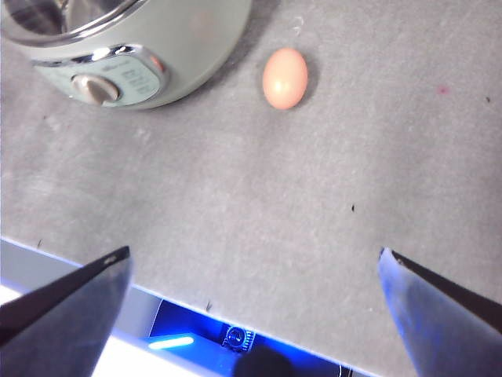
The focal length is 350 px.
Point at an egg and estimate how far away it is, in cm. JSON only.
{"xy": [285, 72], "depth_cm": 32.9}
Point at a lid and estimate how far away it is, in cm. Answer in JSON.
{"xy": [32, 23], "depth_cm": 33.8}
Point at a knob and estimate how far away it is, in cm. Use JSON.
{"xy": [96, 89], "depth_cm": 31.3}
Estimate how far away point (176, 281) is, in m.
0.350
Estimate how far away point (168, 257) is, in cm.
35.8
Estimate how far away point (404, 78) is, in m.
0.334
